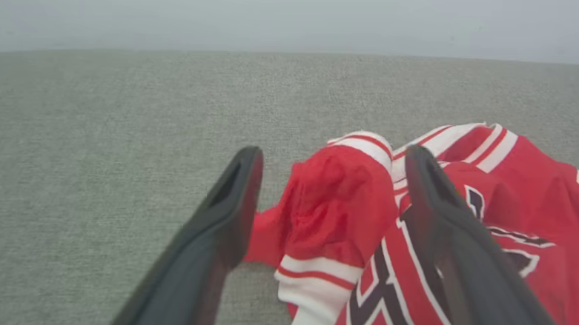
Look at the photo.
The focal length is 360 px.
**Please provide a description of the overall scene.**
A crumpled red fabric item with white and black stripes lies on a plain grey surface, towards the right of the view. Two dark, blurred gripper fingers extend into the foreground, and a pale area is visible along the top.

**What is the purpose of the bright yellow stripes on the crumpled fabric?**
The stripes on the fabric are white and black rather than yellow, and they appear to be decorative.

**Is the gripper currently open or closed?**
It is open.

**Tell me the distance from the camera to the spot at 269,273.**
20.5 cm

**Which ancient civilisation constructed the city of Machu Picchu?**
The Inca civilisation.

**Which one is closer up, the garment seen at 527,246 or the spot at 172,258?**
The spot at 172,258

